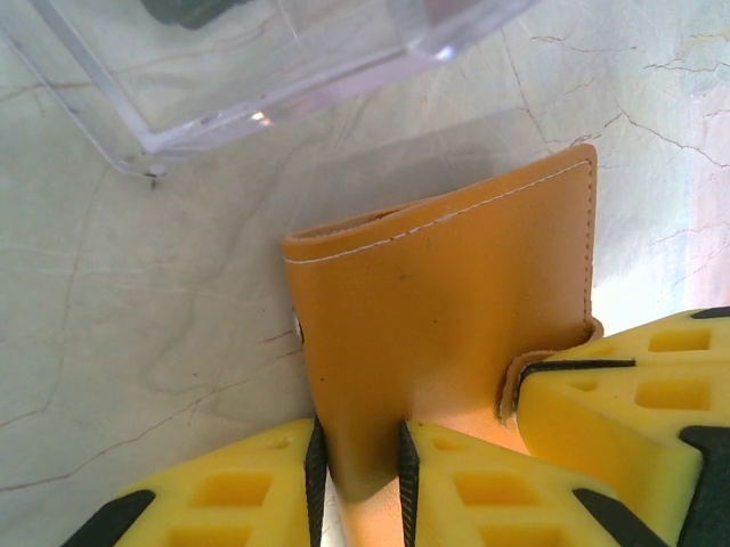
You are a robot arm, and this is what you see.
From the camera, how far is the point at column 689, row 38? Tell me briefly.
Close to 5.6 inches.

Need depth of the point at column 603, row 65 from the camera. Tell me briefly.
About 4.7 inches.

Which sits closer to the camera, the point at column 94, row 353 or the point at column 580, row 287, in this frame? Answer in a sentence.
The point at column 94, row 353 sits closer.

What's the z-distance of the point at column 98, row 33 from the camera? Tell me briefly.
Roughly 2.3 inches.

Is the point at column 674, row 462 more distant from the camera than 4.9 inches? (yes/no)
No.

